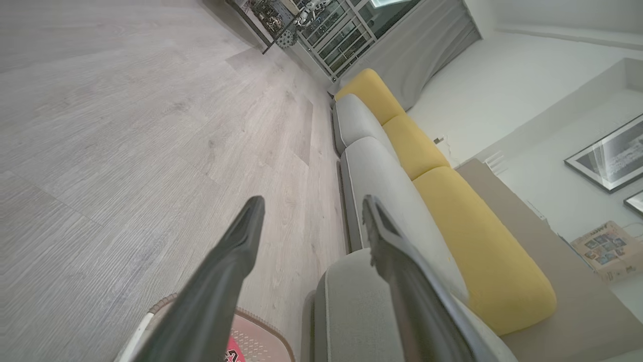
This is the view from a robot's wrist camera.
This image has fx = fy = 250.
How far away does pixel (410, 173) sit from the point where this was shot, in metres?
2.17
Pick the nearer of pixel (337, 124) and pixel (315, 242).
pixel (315, 242)
Would you say pixel (310, 220) or pixel (561, 34) is farther from the camera?
pixel (561, 34)
